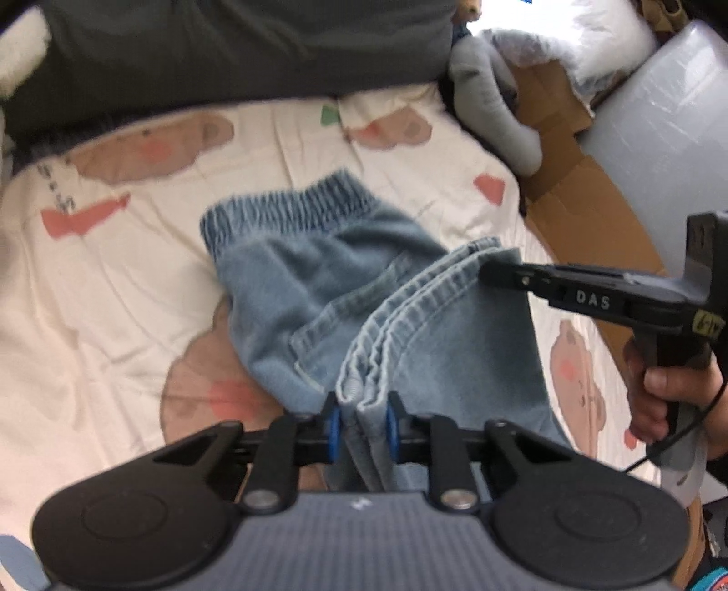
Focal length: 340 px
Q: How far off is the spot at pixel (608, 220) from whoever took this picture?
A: 55.4 centimetres, roughly.
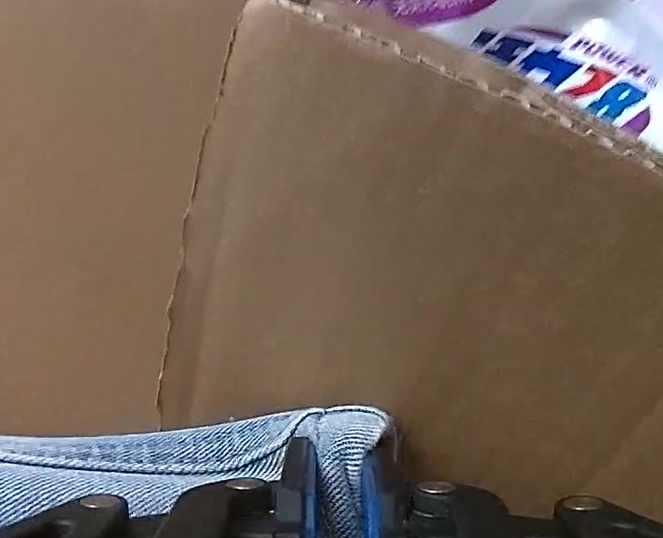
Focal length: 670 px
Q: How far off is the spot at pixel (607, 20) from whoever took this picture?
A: 18.2 centimetres, roughly.
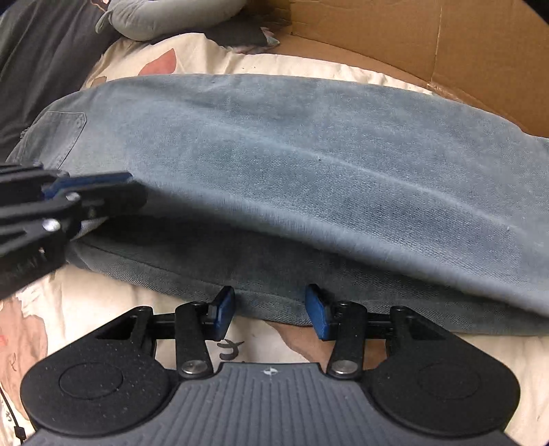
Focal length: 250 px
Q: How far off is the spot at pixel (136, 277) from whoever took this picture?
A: 18.6 centimetres, roughly.
